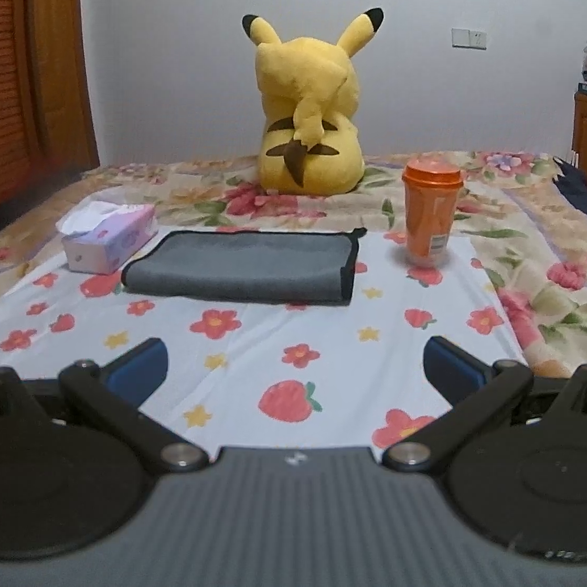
(1) Would an on-camera flash light the yellow plush toy at (x=309, y=86) less strongly than the orange cup at (x=434, y=183)?
A. no B. yes
Solution: B.
(2) If a horizontal line swept up the image from its bottom edge, which would it touch first, the yellow plush toy at (x=309, y=86) or the orange cup at (x=434, y=183)?
A. the orange cup B. the yellow plush toy
Solution: A.
(3) If the orange cup at (x=434, y=183) slid steadily leftward across the picture while the yellow plush toy at (x=309, y=86) stayed put, would their side-to-side gap shrink at first?
A. no B. yes
Solution: B.
(4) If this photo were mirrored by mistake, on which side of the yellow plush toy at (x=309, y=86) would the orange cup at (x=434, y=183) appear, left or right?
A. left B. right
Solution: A.
